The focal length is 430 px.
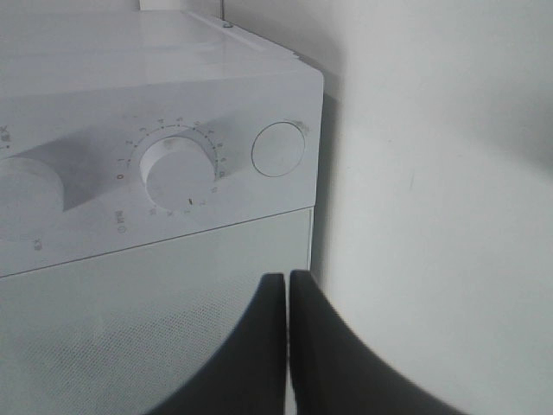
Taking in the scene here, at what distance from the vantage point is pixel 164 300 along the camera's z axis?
278 mm

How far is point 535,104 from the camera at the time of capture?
15.4 cm

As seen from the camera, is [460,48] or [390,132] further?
[390,132]

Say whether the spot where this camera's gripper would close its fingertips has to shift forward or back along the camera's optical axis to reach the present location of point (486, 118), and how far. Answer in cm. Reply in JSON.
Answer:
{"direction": "forward", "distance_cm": 5.4}

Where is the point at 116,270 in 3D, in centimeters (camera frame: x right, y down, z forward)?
(-9.4, 4.6, 25.4)

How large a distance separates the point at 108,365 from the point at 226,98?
0.188 metres

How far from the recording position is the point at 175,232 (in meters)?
0.259

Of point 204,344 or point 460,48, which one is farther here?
point 204,344

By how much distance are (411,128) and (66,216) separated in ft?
0.602

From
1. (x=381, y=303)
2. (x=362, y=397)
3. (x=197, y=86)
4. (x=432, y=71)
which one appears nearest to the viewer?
(x=362, y=397)

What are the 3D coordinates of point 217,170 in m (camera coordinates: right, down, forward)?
(-0.035, -0.012, 0.251)

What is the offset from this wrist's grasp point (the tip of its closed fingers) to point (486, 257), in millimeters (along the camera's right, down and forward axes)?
(90, -3, 69)

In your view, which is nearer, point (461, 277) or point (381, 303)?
point (461, 277)

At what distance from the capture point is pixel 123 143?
0.222 m

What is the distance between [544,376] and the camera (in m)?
0.172

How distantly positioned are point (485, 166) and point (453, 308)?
0.076 meters

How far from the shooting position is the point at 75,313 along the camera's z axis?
256 millimetres

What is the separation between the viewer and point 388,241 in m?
0.255

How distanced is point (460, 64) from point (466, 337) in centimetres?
12.7

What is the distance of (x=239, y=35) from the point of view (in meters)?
0.340

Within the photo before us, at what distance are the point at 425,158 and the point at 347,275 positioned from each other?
0.396 feet

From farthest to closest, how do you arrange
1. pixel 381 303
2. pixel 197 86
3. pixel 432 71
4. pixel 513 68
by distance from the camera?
pixel 381 303 > pixel 197 86 > pixel 432 71 > pixel 513 68

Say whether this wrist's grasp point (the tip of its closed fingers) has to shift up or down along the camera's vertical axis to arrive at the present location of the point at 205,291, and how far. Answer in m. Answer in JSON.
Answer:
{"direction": "down", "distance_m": 0.036}

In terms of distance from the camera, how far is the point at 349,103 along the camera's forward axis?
0.268 metres

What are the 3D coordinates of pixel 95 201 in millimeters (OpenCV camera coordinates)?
(-96, 6, 230)

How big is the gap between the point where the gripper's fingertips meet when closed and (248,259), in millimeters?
173

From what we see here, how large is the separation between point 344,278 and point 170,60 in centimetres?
18.7
